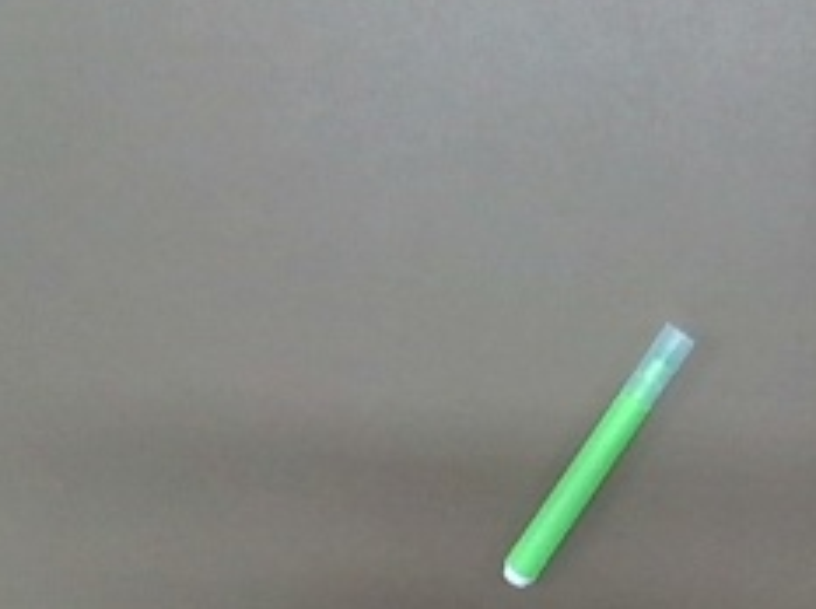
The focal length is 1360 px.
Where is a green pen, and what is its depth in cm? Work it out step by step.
Pixel: (604, 446)
Edges: (511, 583), (682, 332)
Apparent size = sqrt((682 - 511)^2 + (583 - 332)^2) = 304 px
True size ≈ 13.2 cm
Distance = focal length * true size / apparent size = 1360 * 13.2 / 304 = 59.1 cm
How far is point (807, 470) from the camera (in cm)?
58.9
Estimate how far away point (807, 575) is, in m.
0.59
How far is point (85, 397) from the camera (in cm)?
58.6
